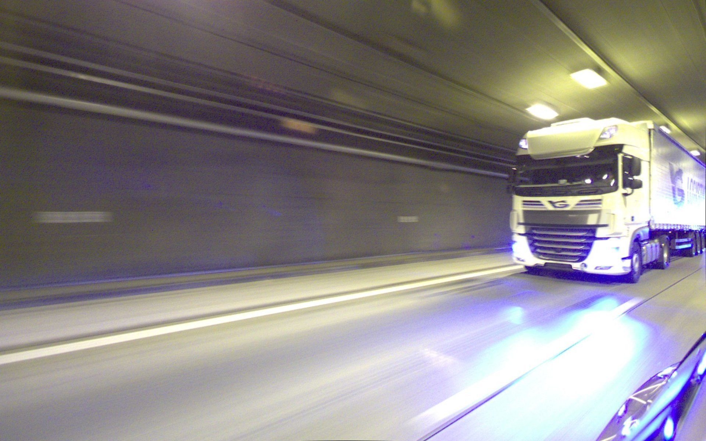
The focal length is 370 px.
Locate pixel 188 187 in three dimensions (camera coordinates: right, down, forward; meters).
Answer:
(-3.81, -0.67, 8.70)

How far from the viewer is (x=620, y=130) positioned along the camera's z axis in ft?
26.7

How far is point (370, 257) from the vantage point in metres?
12.2

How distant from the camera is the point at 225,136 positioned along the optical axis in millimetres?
9355

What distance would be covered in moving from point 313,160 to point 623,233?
26.2 ft

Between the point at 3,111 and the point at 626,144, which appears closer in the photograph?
the point at 3,111

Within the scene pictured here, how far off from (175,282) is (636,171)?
33.3ft

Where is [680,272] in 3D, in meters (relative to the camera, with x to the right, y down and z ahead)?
(9.17, 1.48, 10.06)

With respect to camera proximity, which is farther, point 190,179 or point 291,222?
point 291,222

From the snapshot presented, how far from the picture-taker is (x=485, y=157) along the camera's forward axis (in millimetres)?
17532

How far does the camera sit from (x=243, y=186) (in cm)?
959

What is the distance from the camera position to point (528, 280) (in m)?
8.61

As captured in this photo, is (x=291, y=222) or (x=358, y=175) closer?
(x=291, y=222)

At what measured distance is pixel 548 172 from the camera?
1032 centimetres

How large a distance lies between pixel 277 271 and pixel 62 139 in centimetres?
515

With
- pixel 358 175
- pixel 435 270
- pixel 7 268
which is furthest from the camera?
pixel 358 175

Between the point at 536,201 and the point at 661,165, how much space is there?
4.10 m

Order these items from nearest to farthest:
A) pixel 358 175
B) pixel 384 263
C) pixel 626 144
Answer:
pixel 626 144 → pixel 384 263 → pixel 358 175

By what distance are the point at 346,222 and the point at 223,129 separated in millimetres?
4733

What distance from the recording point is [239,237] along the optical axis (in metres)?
9.45

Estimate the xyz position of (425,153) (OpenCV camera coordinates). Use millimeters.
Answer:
(3106, -2444, 14640)

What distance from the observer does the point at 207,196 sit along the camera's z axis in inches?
352

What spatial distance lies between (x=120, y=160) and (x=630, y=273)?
38.5ft
